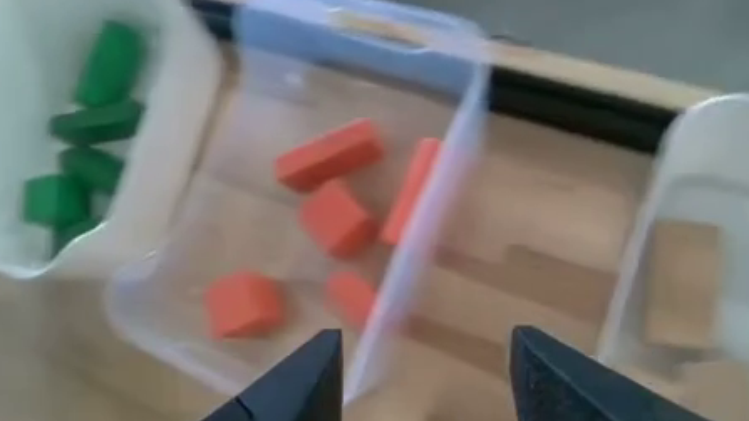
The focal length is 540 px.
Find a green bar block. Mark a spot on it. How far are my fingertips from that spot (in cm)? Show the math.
Where the fingertips would meet: pixel (432, 349), depth ≈ 10.9 cm
Green bar block: pixel (108, 76), depth ≈ 38.9 cm
Ahead = object depth − fingertip depth = 38.9 − 10.9 = 28.0 cm
Right of the fingertips ≈ -20.6 cm
Down from the fingertips ≈ -14.8 cm
Total distance = √(ahead² + right² + down²) = √(28.0² + (-20.6)² + (-14.8)²) = 37.8 cm
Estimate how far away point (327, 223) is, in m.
0.31
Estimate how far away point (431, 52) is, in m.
0.29
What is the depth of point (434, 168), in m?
0.28
